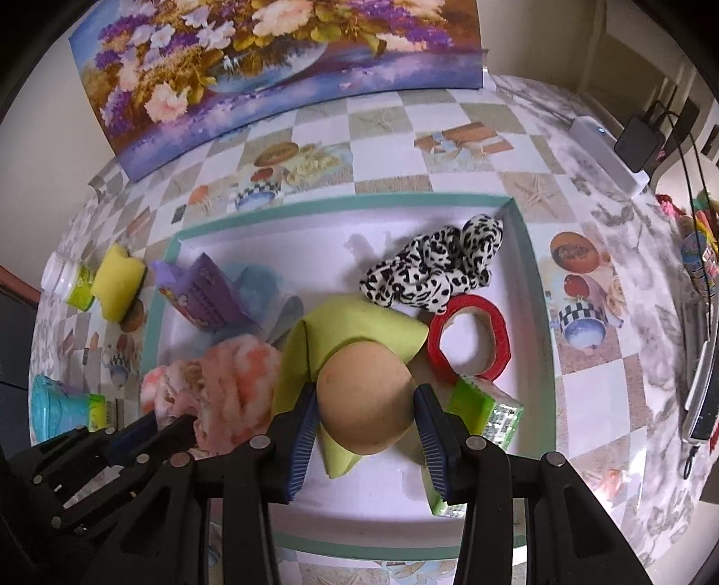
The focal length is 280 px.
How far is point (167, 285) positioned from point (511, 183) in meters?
0.287

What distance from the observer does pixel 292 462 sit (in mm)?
71

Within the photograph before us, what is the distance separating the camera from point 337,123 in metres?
0.256

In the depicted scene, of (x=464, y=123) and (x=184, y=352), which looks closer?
(x=184, y=352)

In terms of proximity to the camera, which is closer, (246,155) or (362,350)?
(362,350)

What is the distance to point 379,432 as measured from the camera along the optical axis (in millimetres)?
109

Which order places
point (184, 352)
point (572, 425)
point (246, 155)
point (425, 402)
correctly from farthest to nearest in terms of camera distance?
point (246, 155), point (184, 352), point (572, 425), point (425, 402)

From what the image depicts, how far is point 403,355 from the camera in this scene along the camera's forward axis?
0.142 metres

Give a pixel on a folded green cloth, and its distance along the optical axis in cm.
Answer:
[354, 328], 13.3 cm

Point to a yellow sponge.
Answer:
(117, 279)

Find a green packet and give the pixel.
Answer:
(489, 410)

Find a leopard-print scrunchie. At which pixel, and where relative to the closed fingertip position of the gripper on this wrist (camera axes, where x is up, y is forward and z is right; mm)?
[431,269], offset (64, 24, 37)

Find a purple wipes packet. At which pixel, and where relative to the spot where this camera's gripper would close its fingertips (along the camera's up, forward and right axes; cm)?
(202, 296), offset (4.9, 1.8, -9.9)

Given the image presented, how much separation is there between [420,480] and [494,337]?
99mm

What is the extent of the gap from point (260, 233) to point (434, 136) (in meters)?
0.194

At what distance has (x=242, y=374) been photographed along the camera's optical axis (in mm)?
132

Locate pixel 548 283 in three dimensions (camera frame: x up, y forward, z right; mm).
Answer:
(25, 173, 138)

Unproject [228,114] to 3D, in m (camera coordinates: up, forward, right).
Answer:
(0.283, 0.273, -0.190)

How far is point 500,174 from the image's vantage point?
206mm

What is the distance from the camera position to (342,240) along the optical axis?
203 mm

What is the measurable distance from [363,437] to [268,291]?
11.3cm

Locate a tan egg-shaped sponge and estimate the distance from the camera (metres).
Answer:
(364, 396), 0.110 metres

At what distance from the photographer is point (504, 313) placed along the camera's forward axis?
0.169m
